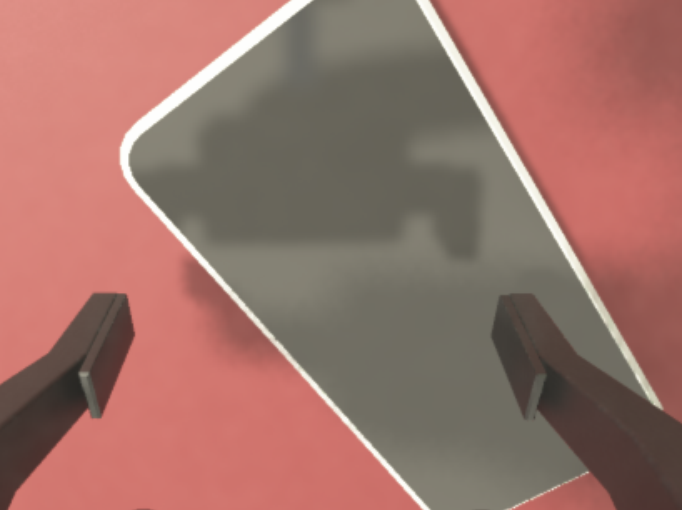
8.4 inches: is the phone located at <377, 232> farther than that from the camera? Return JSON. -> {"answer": false}
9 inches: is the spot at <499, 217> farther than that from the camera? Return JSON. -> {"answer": false}
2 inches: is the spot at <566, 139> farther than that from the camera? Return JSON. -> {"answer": true}
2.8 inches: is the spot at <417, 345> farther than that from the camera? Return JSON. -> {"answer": true}
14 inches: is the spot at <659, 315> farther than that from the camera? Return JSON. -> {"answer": false}
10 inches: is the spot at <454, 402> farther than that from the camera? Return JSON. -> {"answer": false}
